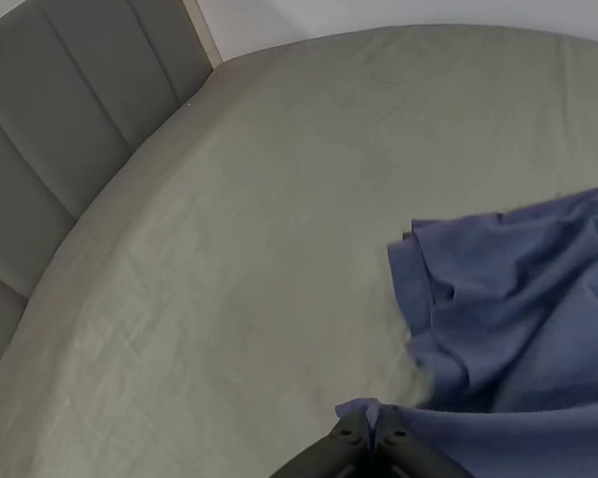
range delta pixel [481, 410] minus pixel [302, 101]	-262 mm
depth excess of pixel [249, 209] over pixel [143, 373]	67 mm
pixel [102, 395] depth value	208 mm
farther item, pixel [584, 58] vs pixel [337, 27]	pixel [337, 27]
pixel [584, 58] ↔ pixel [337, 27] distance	466 mm
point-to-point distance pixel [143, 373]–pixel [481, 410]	218 mm
